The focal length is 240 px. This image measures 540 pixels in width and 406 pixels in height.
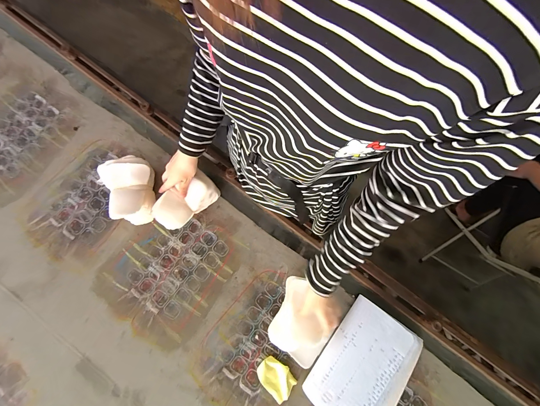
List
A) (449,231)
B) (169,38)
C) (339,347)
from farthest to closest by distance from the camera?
1. (169,38)
2. (449,231)
3. (339,347)

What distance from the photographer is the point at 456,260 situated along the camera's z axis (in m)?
1.436

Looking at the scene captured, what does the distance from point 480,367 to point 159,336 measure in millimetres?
746

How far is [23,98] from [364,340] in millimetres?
1133

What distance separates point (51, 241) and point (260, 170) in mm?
602

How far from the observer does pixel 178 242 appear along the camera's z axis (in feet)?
2.049

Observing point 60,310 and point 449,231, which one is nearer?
point 60,310

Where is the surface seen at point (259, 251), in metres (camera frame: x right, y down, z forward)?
(-0.026, 0.127, 0.622)

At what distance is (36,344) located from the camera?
577 millimetres

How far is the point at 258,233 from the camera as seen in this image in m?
0.631

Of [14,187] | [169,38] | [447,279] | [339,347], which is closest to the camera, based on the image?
[339,347]

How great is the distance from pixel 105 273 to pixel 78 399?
28.0cm

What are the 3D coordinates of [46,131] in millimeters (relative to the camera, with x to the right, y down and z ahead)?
(-643, -206, 682)

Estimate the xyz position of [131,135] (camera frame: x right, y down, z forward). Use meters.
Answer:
(-0.395, -0.193, 0.679)

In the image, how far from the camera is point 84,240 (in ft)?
2.048

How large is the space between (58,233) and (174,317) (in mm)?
382

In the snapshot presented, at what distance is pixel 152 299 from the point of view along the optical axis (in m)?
0.596

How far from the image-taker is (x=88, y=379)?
55.8 centimetres

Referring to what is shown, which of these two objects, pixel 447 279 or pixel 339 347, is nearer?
pixel 339 347

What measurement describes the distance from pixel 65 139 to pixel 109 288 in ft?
1.437

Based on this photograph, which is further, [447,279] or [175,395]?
[447,279]

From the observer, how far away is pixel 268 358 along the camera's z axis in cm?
56.2

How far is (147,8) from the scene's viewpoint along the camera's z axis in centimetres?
174.4
